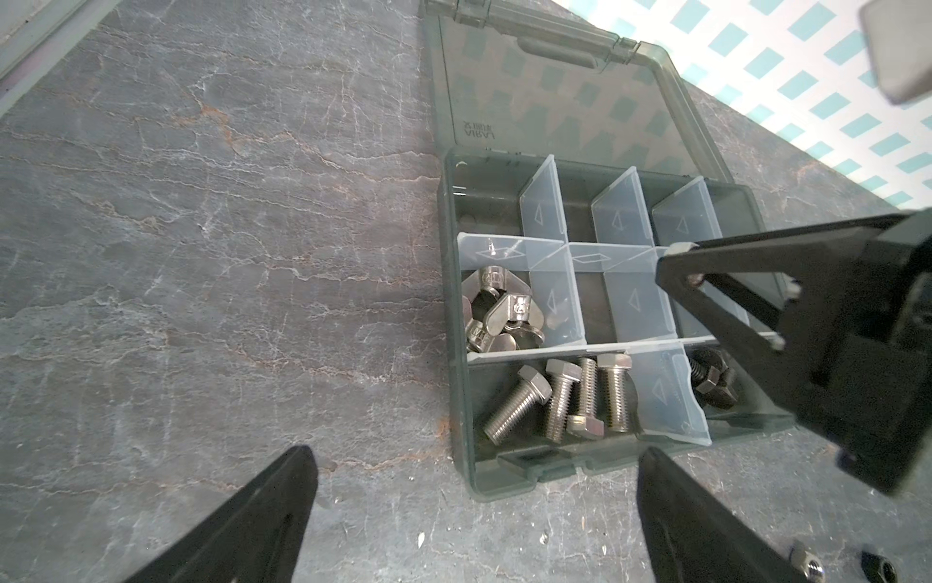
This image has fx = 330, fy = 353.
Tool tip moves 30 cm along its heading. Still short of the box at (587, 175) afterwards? no
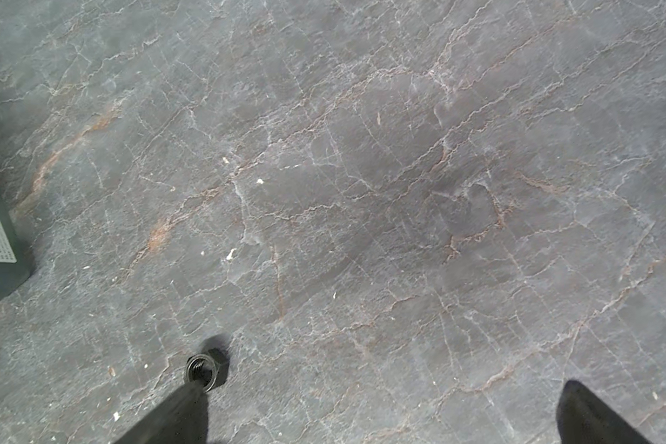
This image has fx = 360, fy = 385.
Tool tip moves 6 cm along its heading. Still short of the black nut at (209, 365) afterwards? yes
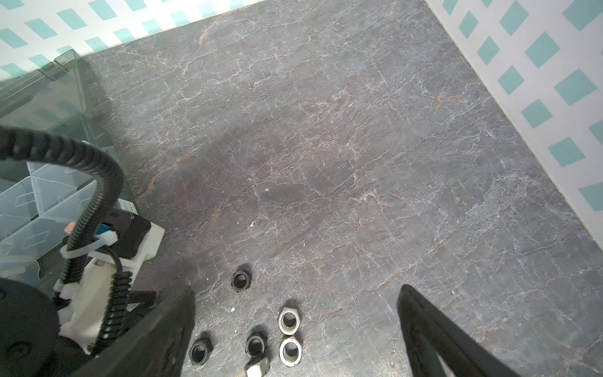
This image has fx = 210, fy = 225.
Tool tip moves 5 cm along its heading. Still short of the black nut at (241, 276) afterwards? yes
